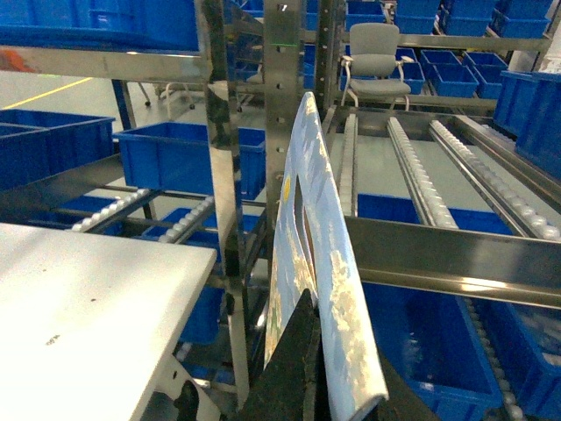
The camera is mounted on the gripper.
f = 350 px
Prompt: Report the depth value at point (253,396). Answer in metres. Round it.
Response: 0.06 metres

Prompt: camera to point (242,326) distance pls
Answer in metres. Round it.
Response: 0.77 metres

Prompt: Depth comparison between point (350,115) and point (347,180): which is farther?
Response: point (350,115)

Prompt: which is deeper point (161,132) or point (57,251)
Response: point (161,132)

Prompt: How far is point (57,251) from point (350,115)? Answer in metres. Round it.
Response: 0.94 metres

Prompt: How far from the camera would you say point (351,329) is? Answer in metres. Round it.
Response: 0.07 metres

